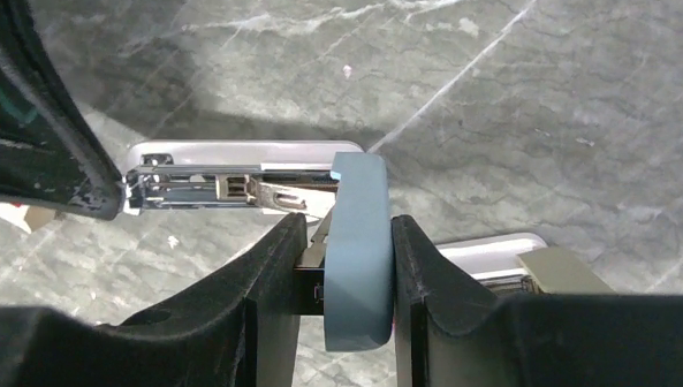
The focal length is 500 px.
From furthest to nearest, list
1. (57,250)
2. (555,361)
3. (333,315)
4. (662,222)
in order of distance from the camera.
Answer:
(57,250)
(662,222)
(333,315)
(555,361)

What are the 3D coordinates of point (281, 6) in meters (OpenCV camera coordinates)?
(-0.026, -0.082, 0.214)

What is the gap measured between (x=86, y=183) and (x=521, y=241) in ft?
0.597

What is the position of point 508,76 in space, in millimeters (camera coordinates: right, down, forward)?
(69, -48, 199)

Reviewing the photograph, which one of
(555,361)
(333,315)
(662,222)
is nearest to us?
(555,361)

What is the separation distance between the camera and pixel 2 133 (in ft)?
0.630

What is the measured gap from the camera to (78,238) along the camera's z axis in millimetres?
287

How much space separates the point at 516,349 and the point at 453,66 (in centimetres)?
18.6

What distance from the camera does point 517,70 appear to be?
19.7 centimetres

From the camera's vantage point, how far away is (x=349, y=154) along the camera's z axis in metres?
0.187

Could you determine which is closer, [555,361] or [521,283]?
[555,361]

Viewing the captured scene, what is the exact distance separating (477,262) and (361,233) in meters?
0.101

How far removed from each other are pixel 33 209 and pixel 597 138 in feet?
0.902

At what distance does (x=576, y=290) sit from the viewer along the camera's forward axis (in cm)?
16.4

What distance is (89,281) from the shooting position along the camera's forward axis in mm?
295

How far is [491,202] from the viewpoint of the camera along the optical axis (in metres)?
0.218

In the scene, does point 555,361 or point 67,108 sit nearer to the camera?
point 555,361

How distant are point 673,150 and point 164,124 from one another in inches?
8.98

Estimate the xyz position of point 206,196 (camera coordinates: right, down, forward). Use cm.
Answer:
(-5.9, 0.1, 22.3)

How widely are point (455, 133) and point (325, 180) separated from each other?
6.0 centimetres

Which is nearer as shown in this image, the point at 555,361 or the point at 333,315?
the point at 555,361

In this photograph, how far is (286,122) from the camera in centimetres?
23.2

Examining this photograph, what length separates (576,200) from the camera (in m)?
0.208
